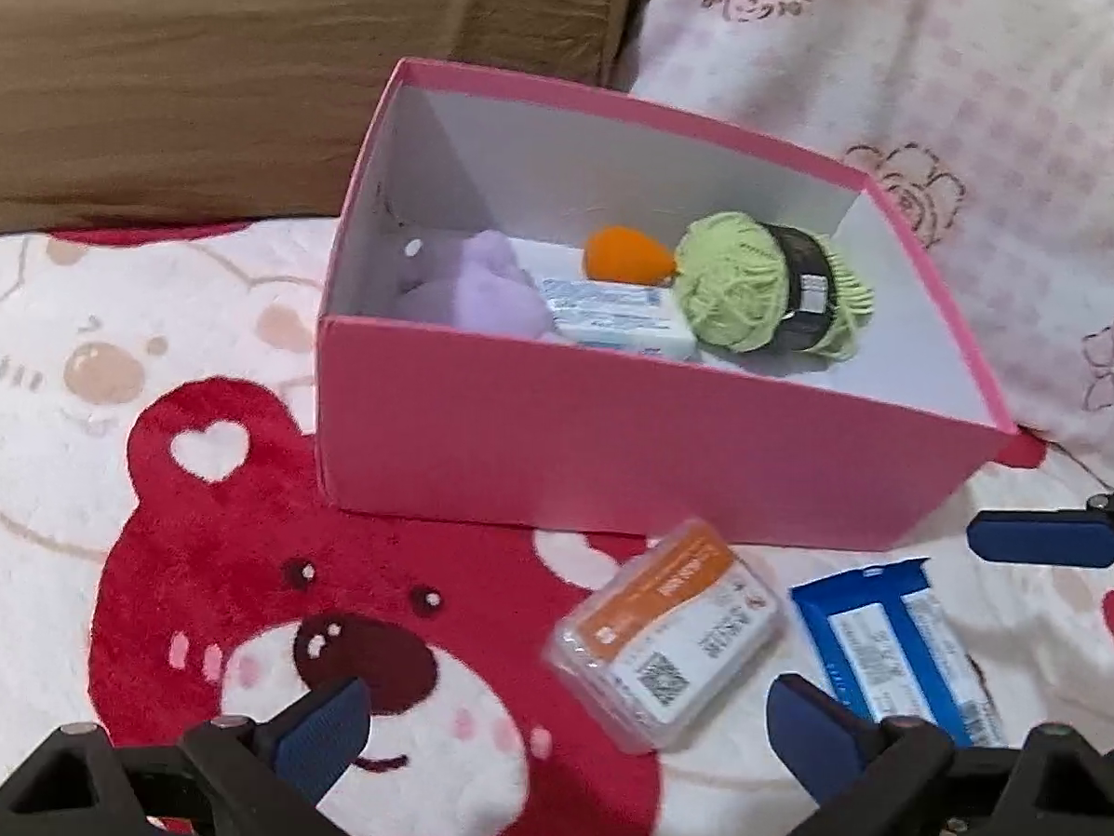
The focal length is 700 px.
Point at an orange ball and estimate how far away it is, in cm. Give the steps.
Pixel: (619, 253)
Edge pixels: (585, 251), (674, 260)
Span in the image = √((674 - 585)² + (260 - 251)²) = 89 px
Actual span ≈ 4.9 cm
Distance from the camera = focal length × actual span / span in the image = 700 × 4.9 / 89 = 38.5 cm
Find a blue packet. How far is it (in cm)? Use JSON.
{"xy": [888, 644], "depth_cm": 28.9}
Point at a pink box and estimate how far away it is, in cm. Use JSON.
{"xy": [433, 422], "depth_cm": 22.8}
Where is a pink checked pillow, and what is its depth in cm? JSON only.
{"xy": [1105, 203], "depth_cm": 33.5}
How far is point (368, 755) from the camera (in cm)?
22.4
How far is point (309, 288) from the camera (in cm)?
32.8
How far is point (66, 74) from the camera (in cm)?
25.7
